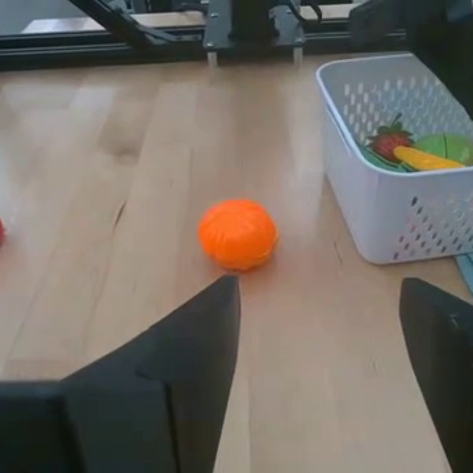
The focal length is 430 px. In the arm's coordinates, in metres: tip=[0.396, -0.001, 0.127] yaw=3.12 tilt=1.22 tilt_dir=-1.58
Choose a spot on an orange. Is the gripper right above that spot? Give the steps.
Orange: at (237, 230)
Where the gripper would land: below the picture
Offset right in the picture ≈ -0.041 m
Offset up in the picture ≈ 0.141 m
Picture right, in the arm's axes = (cos(yaw), sin(yaw)) = (cos(3.12), sin(3.12)) = (-1.000, 0.022)
Picture up, in the arm's axes = (-sin(yaw), cos(yaw)) = (-0.022, -1.000)
Move = offset right × picture right + offset up × picture up = -0.041 × (-1.000, 0.022) + 0.141 × (-0.022, -1.000) = (0.038, -0.142) m
Goal = tip + move = (0.396, -0.001) + (0.038, -0.142) = (0.434, -0.143) m
Length of the move = √(0.038² + (-0.142)²) = 0.147 m
Lined up (within 0.02 m)? 0.147 ≥ 0.02, so no
